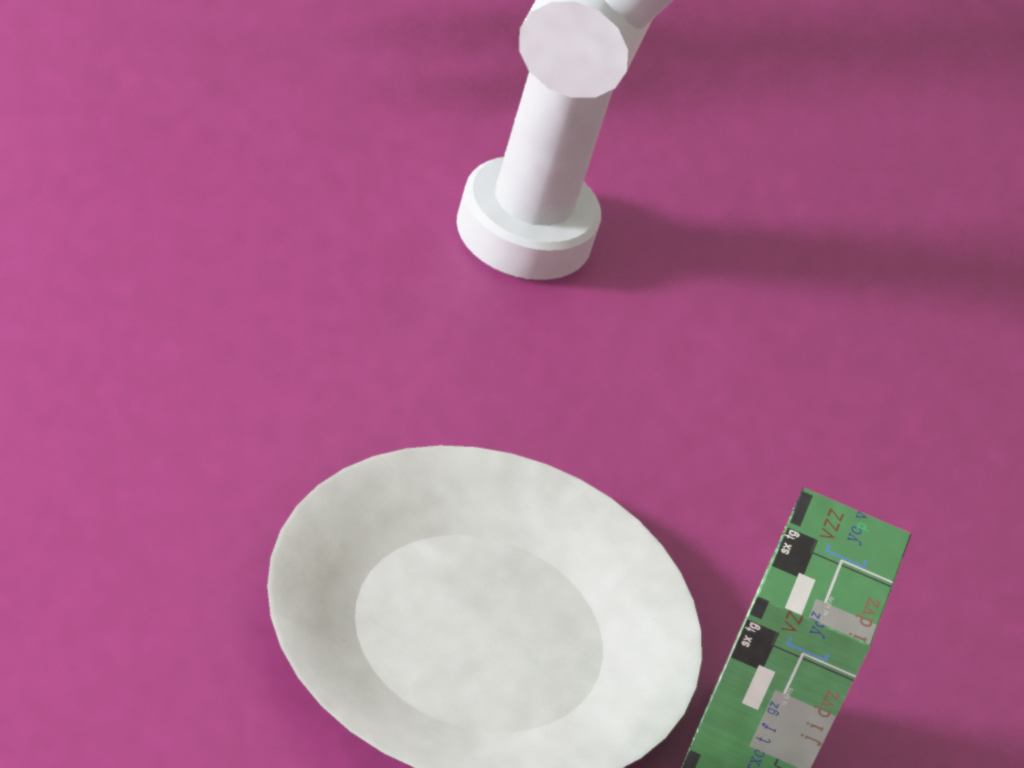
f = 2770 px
Which is further off, the spot at pixel 875,230 or the plate at 483,613?
Between the spot at pixel 875,230 and the plate at 483,613, the one lying at greater depth is the spot at pixel 875,230.

Tell me the distance between the camera and the spot at pixel 1008,259.
The camera is separated from the spot at pixel 1008,259 by 2.00 m.

How far into the scene is the box at 801,639, counting from the camera?
Relative to the camera, the box at 801,639 sits at a depth of 1.47 m.

Straight-line distance, the box at 801,639 to the spot at pixel 684,89?
The actual distance between the box at 801,639 and the spot at pixel 684,89 is close to 0.68 m.

What's the z-distance of the spot at pixel 209,484 from the camera?
In this image, the depth of the spot at pixel 209,484 is roughly 1.67 m.

Now determine: the spot at pixel 295,670 or the spot at pixel 346,234, which is farther from the camera?
Of the spot at pixel 295,670 and the spot at pixel 346,234, the one sitting further away is the spot at pixel 346,234.

